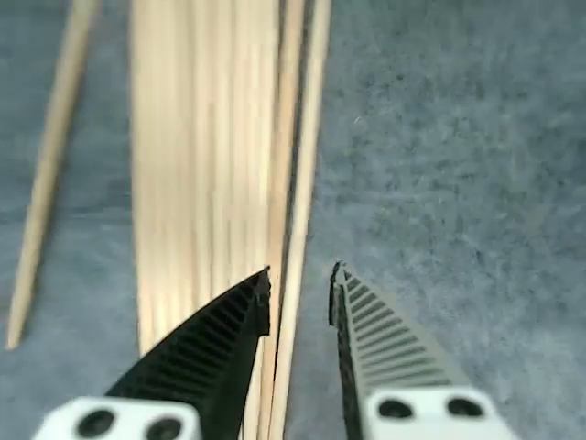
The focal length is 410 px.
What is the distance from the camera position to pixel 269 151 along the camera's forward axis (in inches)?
5.73

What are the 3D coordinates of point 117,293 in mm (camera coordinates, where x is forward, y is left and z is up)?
(163, 69, -29)

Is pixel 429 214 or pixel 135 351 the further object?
pixel 135 351

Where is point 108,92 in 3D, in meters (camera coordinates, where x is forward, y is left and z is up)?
(0.153, 0.068, 0.047)

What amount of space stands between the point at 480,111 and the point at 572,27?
1.51 inches

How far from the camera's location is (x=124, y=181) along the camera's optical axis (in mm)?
156

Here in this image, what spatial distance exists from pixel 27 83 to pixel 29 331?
0.098m

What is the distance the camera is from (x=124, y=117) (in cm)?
15.3

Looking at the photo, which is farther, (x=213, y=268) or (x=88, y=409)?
(x=213, y=268)

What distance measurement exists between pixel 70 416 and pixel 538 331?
0.480 ft

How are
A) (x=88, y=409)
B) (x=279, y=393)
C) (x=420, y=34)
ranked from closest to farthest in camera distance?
(x=88, y=409) → (x=420, y=34) → (x=279, y=393)

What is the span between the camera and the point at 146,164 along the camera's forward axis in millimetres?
154

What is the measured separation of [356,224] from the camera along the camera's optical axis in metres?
0.148

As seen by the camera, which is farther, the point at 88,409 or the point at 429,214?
the point at 429,214

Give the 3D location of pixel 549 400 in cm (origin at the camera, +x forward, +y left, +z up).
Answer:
(15.0, -9.3, -6.5)

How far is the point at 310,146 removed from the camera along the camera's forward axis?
146 millimetres

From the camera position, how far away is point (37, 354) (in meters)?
0.171

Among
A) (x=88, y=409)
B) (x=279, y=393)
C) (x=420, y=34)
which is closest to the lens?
(x=88, y=409)

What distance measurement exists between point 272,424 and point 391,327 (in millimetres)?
90

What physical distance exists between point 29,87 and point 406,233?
0.150m

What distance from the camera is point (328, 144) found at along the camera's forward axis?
146 millimetres

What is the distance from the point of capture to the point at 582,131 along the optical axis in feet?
0.448

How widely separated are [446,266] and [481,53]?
72mm
